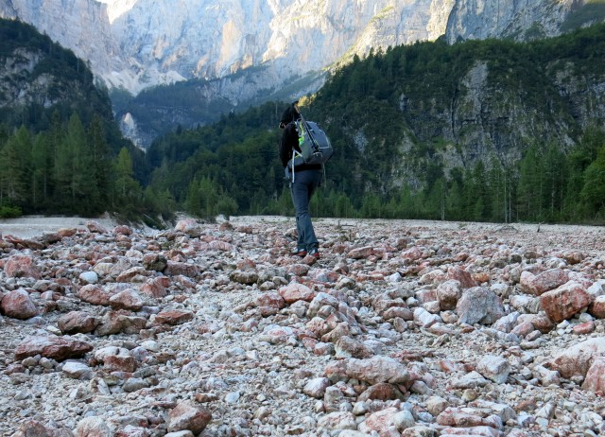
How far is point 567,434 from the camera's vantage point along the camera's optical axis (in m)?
3.17

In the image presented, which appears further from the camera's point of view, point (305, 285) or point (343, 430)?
point (305, 285)

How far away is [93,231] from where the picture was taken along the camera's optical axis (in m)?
13.3

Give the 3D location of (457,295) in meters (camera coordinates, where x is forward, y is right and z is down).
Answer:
(6.25, 1.93, 0.96)

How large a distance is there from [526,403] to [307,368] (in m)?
1.73

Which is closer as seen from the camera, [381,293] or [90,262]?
[381,293]

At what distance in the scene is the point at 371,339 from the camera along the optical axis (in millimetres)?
5145

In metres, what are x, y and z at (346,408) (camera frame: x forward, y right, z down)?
(3.53, 0.31, 1.34)

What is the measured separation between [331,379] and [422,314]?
7.85 ft

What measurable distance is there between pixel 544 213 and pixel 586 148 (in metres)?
9.82

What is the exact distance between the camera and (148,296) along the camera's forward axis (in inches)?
279

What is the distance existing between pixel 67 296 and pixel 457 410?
5442 millimetres

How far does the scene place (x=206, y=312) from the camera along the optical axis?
6461 mm

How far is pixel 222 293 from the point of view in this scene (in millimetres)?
7555

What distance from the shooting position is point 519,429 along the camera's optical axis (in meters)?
3.22

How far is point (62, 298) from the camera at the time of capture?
6.53m

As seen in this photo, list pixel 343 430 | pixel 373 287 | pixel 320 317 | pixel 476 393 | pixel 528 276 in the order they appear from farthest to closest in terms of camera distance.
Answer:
pixel 373 287 → pixel 528 276 → pixel 320 317 → pixel 476 393 → pixel 343 430

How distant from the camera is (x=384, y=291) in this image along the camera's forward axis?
24.0 feet

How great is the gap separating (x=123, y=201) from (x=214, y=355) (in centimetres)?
4383

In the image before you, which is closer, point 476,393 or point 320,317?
point 476,393

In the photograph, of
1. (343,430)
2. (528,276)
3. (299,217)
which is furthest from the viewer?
(299,217)

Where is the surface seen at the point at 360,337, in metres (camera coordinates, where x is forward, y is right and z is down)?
(5.20, 0.60, 1.23)

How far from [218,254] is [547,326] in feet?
23.9
